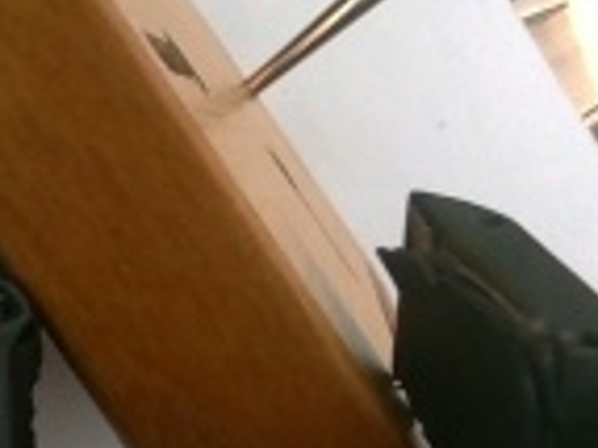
Q1. Is it the case that pixel 424,77 is closer to the camera than the block near 98,182?
Options: Yes | No
A1. No

Q2. Is pixel 10,10 farther from the camera than pixel 81,404, or is it the other way around?
Options: pixel 10,10 | pixel 81,404
A2. pixel 81,404

Q3. What is the depth value of pixel 595,165?
Options: 230 millimetres | 848 millimetres | 442 millimetres
A3. 442 millimetres

Q4. What's the camera depth reading for pixel 294,332?
Options: 35 millimetres | 53 millimetres | 81 millimetres
A4. 81 millimetres

Q5. In this picture, how far from the camera is pixel 470,14?
Options: 416 millimetres | 785 millimetres
A5. 416 millimetres

Q6. What distance is pixel 110,328 from the camera at?
Options: 78 millimetres | 145 millimetres
A6. 78 millimetres

